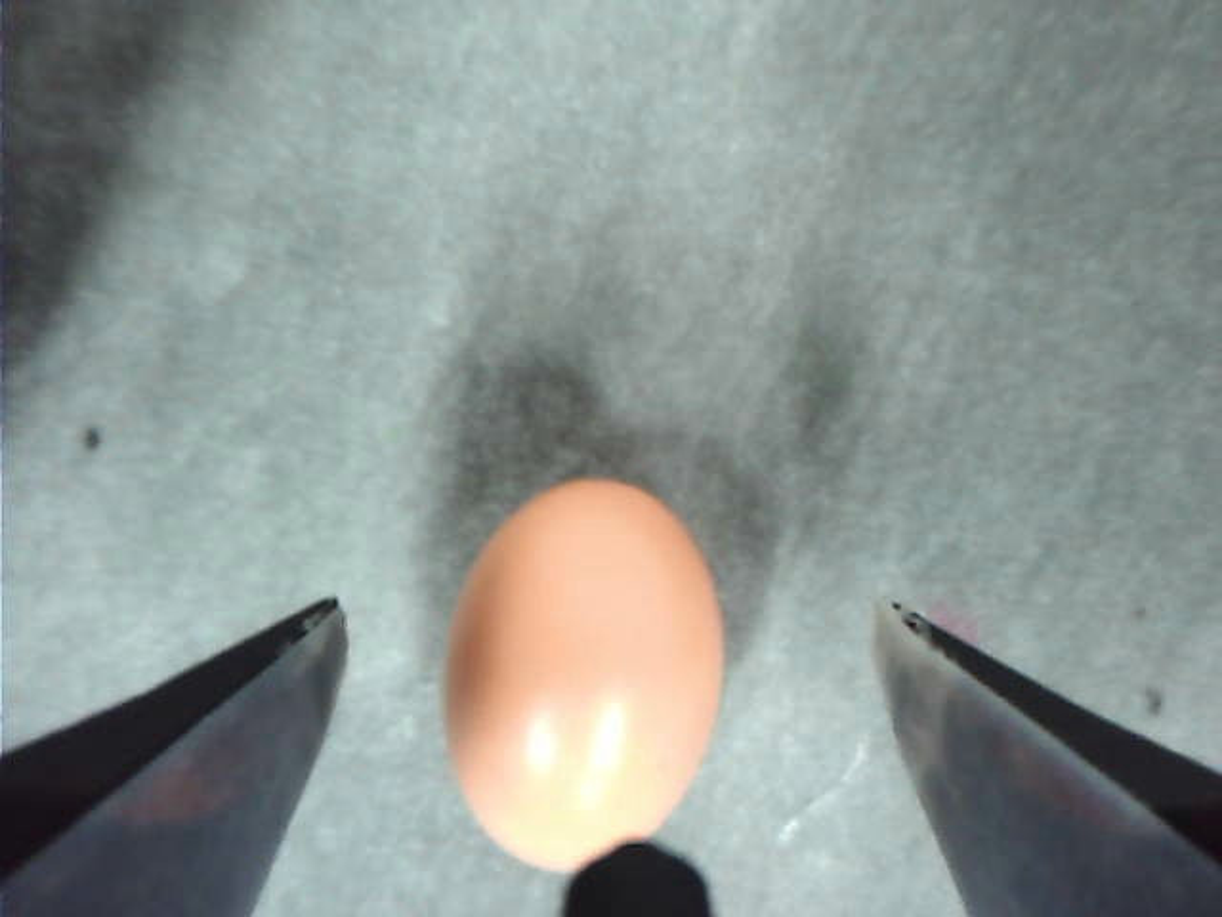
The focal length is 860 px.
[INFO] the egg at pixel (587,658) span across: 4.1 cm
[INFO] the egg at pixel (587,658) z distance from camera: 12.2 cm
